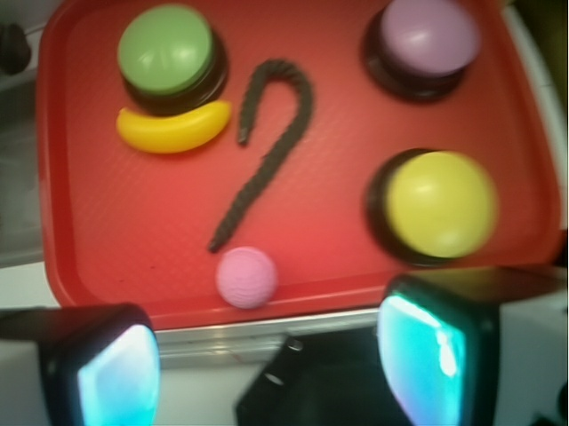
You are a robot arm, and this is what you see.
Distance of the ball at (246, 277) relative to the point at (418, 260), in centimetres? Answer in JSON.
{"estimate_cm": 12.3}

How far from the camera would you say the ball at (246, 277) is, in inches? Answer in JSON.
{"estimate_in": 7.5}

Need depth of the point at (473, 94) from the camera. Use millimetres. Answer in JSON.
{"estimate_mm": 235}

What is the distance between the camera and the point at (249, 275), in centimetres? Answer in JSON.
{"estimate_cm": 19.2}

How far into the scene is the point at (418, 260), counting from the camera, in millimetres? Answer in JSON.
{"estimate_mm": 207}

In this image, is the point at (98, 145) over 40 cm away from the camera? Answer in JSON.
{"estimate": false}

